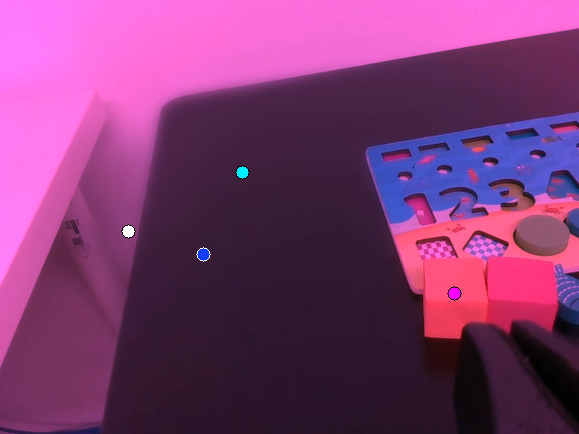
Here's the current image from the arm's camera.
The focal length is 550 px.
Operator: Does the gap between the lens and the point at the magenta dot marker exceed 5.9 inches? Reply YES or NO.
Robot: YES
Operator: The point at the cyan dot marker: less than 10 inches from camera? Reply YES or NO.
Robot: NO
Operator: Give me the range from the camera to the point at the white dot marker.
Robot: 29.1 inches
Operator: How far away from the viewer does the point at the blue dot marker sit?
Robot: 16.3 inches
